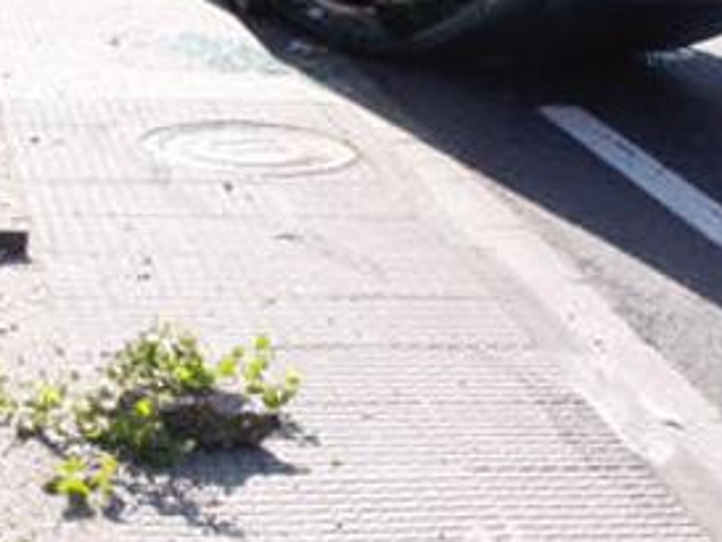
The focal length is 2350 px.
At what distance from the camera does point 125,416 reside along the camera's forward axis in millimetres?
5134

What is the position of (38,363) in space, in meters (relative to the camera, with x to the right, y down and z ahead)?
(-0.77, 0.22, 5.58)

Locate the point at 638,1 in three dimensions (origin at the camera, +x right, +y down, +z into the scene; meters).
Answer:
(0.92, -0.90, 8.00)

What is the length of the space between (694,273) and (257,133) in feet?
6.23

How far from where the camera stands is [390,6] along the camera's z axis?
9.02 metres

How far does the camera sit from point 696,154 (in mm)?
8264

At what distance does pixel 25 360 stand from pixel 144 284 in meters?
0.76

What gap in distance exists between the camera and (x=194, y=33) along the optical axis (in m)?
9.88

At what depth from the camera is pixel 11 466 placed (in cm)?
497

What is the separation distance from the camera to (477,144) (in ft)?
27.1

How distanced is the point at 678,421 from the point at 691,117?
3.34m

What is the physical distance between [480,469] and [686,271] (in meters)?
1.86

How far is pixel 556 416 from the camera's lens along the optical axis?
556 centimetres

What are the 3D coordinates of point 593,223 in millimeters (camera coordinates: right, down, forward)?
(705, -148, 7340)

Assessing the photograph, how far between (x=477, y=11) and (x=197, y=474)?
3.68m

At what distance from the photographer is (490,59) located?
9499 mm

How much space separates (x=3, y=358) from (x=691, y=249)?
2367 millimetres

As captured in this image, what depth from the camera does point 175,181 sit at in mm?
7401
